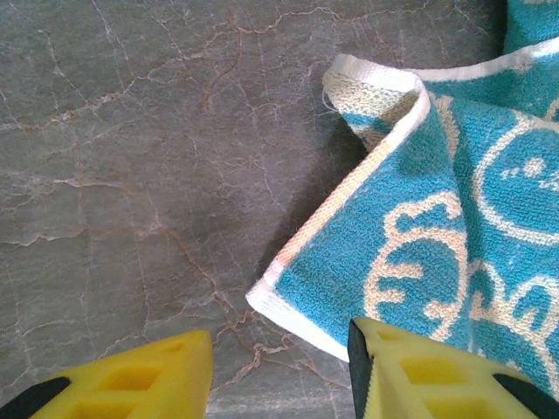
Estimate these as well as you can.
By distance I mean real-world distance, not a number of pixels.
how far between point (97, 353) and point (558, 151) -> 0.188 meters
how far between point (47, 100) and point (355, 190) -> 0.120 meters
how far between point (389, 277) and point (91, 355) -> 0.116 meters
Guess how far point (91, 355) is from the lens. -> 0.130 meters
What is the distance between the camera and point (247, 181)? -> 0.143 meters
